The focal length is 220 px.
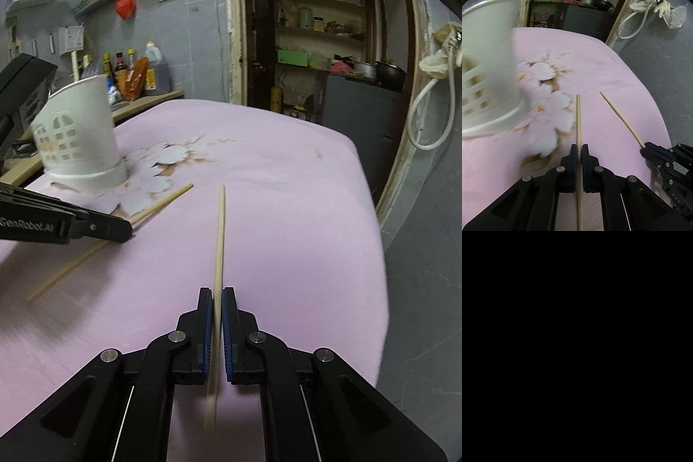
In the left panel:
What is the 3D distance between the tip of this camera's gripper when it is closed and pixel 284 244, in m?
0.062

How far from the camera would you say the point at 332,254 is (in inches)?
5.67

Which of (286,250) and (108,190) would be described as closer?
(286,250)

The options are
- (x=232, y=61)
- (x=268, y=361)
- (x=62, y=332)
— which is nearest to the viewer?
(x=268, y=361)

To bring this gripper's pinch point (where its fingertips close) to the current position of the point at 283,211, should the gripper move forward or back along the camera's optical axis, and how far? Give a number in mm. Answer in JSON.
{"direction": "forward", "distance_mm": 52}

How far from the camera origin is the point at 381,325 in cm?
10.7

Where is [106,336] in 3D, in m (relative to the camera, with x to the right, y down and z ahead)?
(-0.072, 0.062, 0.103)

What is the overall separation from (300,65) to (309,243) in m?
1.894

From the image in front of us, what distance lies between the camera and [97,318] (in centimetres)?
11.1

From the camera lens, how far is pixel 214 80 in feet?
2.343

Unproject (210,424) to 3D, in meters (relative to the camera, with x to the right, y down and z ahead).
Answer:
(-0.007, 0.091, 0.072)

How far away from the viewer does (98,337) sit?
0.101 meters

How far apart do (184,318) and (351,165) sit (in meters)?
0.283

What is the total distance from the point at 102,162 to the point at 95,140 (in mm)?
28

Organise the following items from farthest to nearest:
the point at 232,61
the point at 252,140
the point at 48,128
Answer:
the point at 232,61
the point at 252,140
the point at 48,128

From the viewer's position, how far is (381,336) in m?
0.103

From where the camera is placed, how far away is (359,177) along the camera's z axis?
0.237 metres

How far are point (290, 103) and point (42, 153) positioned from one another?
75.34 inches

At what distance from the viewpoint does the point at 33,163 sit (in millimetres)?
324

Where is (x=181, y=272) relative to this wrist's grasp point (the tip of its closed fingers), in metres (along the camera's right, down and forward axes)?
(-0.023, -0.013, 0.012)

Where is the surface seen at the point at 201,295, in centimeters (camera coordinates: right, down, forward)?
(-1.5, 3.3, 11.0)

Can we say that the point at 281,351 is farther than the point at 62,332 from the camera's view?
No

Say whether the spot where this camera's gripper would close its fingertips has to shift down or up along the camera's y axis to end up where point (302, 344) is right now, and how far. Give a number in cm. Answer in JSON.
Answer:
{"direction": "down", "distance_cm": 1.9}

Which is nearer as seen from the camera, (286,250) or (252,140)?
(286,250)

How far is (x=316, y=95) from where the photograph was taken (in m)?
1.107

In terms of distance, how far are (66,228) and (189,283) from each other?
0.082 meters

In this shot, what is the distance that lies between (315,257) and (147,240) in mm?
126
